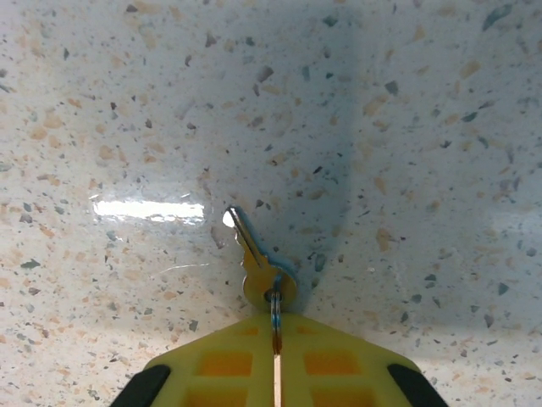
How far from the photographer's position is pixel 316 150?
0.073 metres

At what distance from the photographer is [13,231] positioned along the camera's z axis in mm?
87

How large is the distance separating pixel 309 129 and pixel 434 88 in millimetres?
26

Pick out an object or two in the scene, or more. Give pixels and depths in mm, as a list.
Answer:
- key (258, 263): 84 mm
- speckled table (406, 127): 69 mm

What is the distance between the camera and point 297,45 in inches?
2.56

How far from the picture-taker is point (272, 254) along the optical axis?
0.084m

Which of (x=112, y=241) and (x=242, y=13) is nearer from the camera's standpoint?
(x=242, y=13)

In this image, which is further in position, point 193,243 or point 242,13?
point 193,243

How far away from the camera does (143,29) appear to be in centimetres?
6.6

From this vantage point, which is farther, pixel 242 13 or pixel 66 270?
pixel 66 270

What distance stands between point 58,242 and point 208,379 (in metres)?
0.057

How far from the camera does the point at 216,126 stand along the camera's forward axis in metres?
0.072

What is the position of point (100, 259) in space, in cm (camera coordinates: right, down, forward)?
(-4.6, 1.4, 8.8)

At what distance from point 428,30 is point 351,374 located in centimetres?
6.7

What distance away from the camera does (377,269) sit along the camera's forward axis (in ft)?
0.272

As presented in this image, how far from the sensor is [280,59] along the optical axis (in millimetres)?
66

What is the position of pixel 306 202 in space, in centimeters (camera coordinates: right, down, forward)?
(0.8, -0.1, 7.8)

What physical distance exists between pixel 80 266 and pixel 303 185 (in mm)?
64
